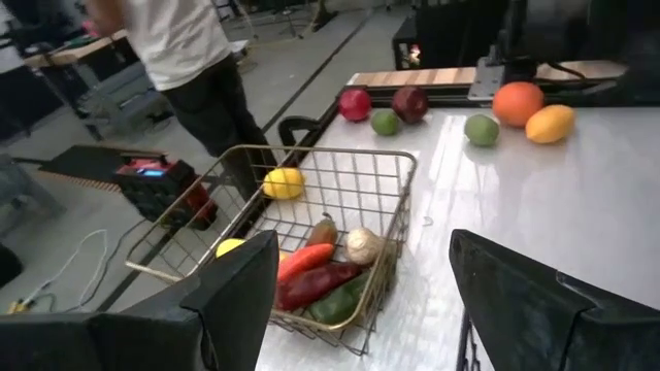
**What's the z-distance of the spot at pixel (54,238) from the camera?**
Around 89.1in.

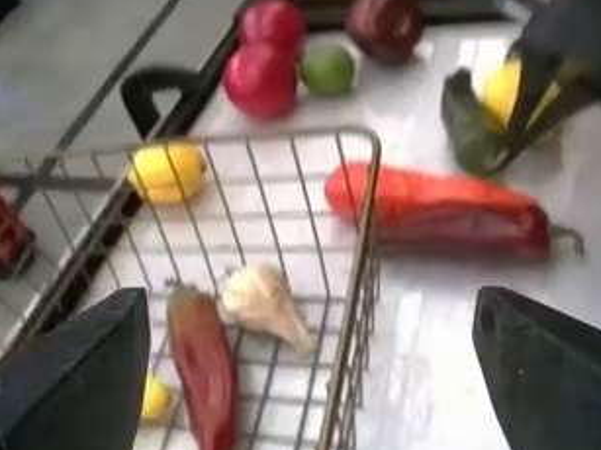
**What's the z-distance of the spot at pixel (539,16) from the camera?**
Around 14.6in.

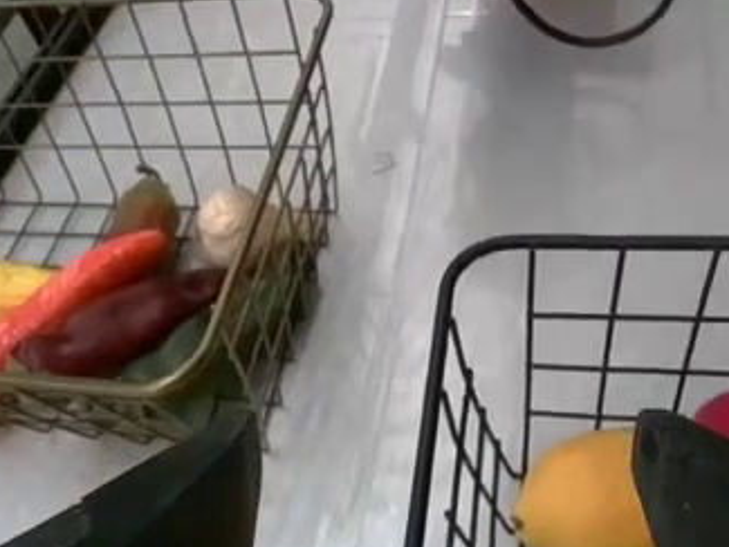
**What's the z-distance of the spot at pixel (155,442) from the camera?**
Around 14.1in.

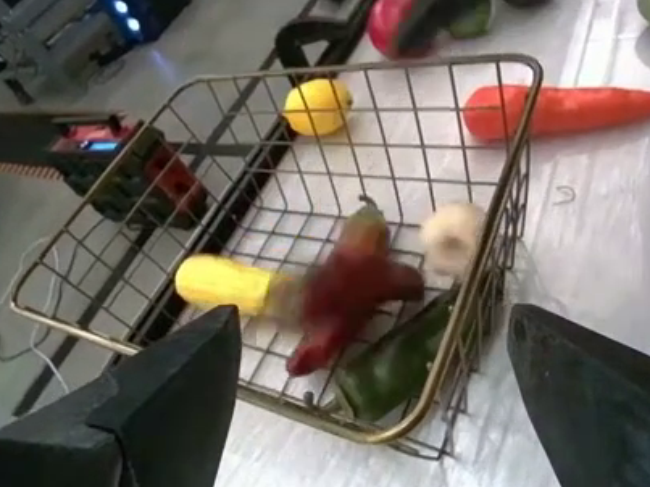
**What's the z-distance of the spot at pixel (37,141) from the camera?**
Around 118.8in.

